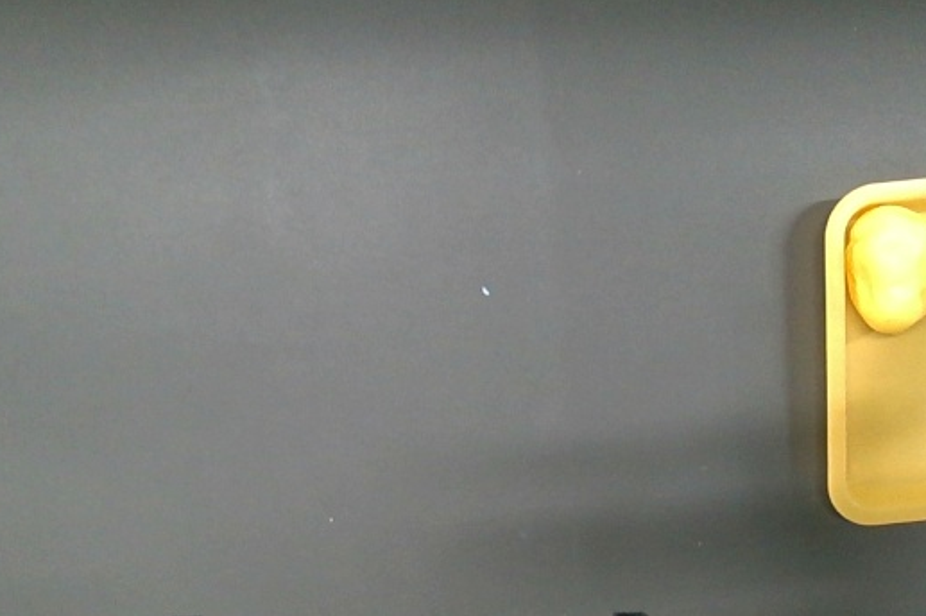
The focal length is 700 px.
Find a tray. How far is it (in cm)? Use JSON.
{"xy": [925, 400], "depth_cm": 55.2}
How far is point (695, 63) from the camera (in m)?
0.518
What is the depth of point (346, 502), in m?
0.574
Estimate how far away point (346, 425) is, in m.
0.564
